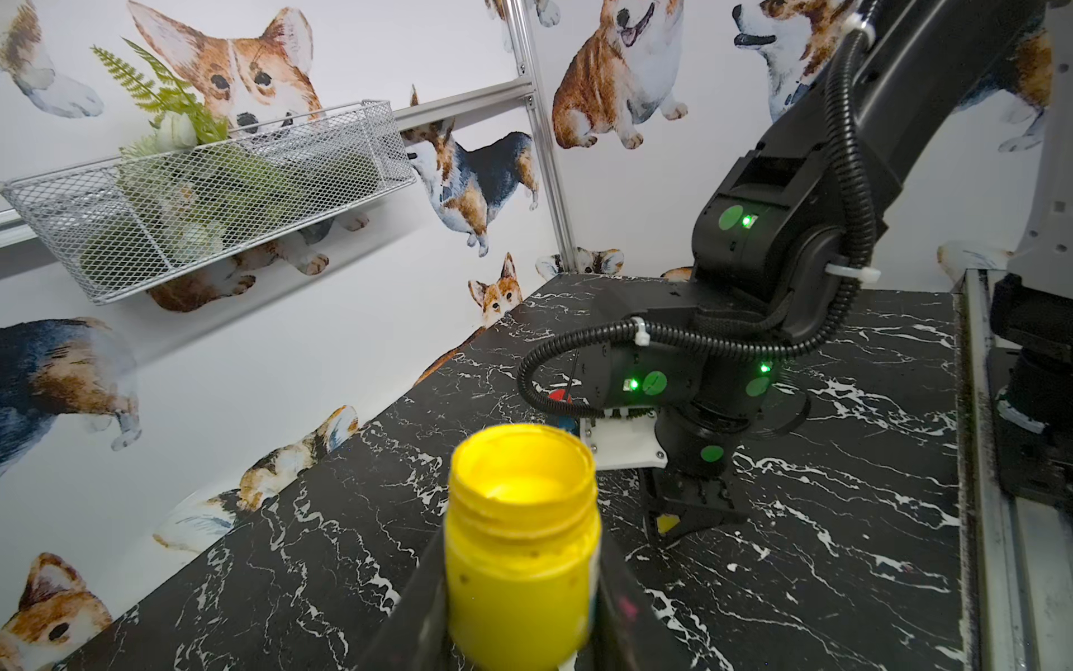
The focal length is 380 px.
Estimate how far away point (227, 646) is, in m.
0.392
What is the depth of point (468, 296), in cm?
83.6
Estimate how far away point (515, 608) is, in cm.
6.7
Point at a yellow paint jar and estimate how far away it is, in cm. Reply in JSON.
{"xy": [523, 515], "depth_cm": 6.7}
